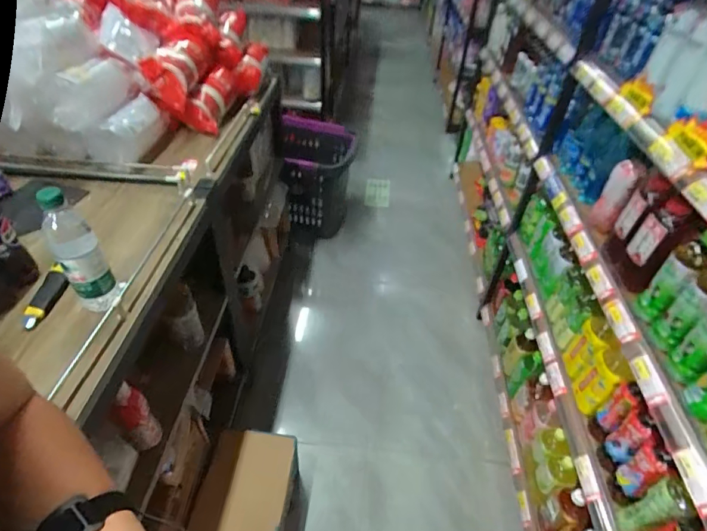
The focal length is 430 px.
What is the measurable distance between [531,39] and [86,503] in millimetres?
2233

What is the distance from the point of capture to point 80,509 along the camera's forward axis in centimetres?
31.0

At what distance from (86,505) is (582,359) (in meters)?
1.030

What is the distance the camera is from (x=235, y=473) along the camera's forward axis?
3.732 feet

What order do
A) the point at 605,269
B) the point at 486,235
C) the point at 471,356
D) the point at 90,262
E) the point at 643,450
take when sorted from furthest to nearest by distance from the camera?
the point at 486,235 → the point at 471,356 → the point at 605,269 → the point at 643,450 → the point at 90,262

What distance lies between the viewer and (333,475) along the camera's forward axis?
4.535ft

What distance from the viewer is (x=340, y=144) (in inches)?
77.19

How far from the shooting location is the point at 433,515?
130.0 cm

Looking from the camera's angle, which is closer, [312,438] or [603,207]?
[603,207]

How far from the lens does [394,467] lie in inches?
56.22

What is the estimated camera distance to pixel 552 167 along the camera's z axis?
1.310 m

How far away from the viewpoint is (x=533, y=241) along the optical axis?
4.917ft

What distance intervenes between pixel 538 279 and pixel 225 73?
3.640 feet

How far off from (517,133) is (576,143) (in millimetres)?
545

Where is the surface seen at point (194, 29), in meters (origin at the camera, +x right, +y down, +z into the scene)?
(-0.381, -0.566, 1.022)

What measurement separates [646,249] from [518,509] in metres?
0.863

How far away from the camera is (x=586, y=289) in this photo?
3.524ft

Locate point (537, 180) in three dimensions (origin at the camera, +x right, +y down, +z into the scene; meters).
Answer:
(0.614, -0.282, 1.416)

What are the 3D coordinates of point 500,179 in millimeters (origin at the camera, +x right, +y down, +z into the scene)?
(642, -376, 1860)

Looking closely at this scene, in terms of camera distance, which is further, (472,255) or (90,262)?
(472,255)

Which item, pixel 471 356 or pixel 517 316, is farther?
pixel 471 356

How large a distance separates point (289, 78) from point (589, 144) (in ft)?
5.471

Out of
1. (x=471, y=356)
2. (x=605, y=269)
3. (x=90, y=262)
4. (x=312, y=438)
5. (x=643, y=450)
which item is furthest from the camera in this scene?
(x=471, y=356)
